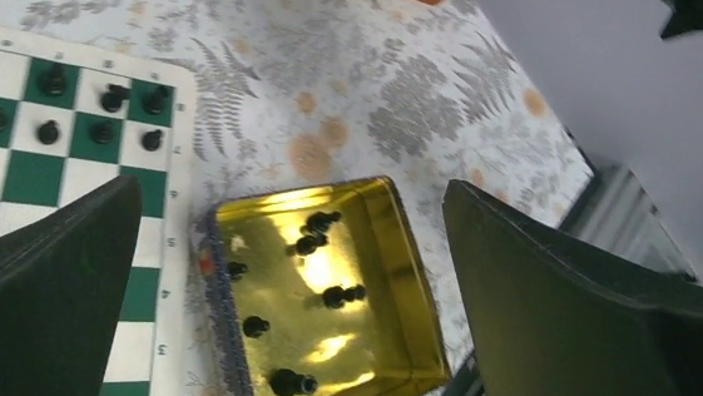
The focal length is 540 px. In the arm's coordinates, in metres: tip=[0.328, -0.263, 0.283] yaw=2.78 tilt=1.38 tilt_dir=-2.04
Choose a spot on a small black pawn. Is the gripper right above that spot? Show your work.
Small black pawn: pixel (257, 326)
Where the gripper would land: (95, 311)
Offset right in the picture ~ 0.115 m
Offset up in the picture ~ -0.004 m
Picture right, in the arm's axes = (cos(yaw), sin(yaw)) = (cos(2.78), sin(2.78)) = (-0.935, 0.354)
Picture up, in the arm's axes = (-sin(yaw), cos(yaw)) = (-0.354, -0.935)
Move = offset right * picture right + offset up * picture up = 0.115 * (-0.935, 0.354) + (-0.004) * (-0.354, -0.935) = (-0.106, 0.044) m
Target = tip + move = (0.328, -0.263) + (-0.106, 0.044) = (0.222, -0.219) m
Length of the move = sqrt((-0.106)**2 + 0.044**2) = 0.115 m
Lined up (within 0.02 m)? 0.115 >= 0.02, so no
